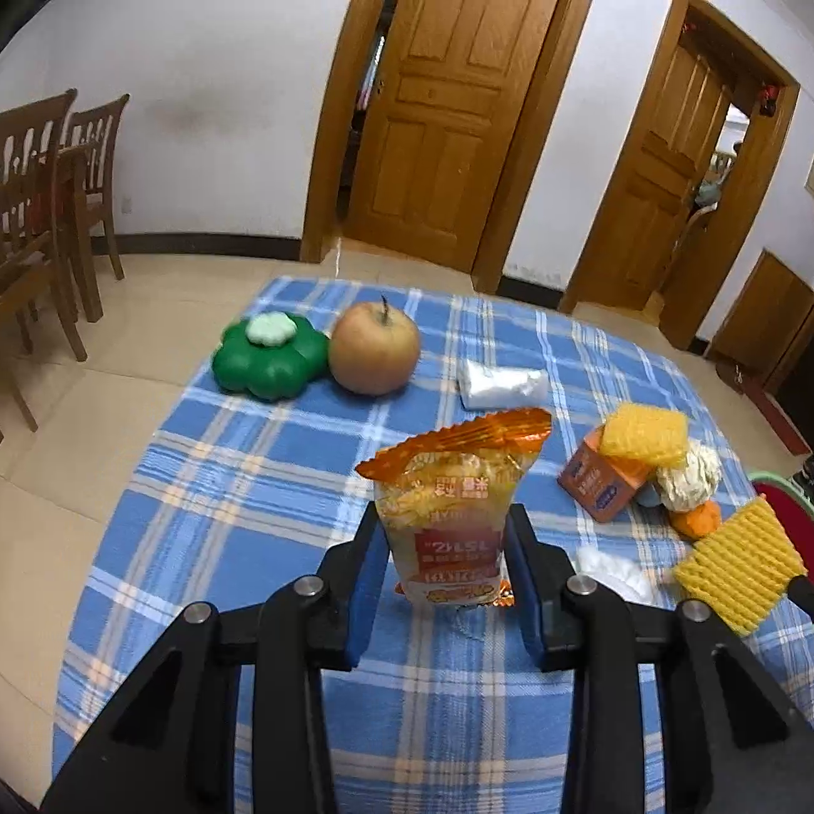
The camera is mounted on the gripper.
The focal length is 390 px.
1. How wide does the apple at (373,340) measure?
about 65 mm
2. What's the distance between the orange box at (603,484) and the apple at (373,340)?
about 179 mm
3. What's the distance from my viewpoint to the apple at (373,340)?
about 251 mm
